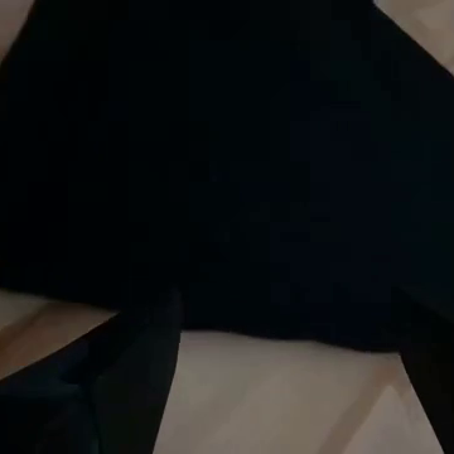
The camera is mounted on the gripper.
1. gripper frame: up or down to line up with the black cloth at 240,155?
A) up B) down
A
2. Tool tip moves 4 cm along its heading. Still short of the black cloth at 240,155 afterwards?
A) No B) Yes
B
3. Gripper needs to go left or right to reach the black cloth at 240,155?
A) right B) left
B
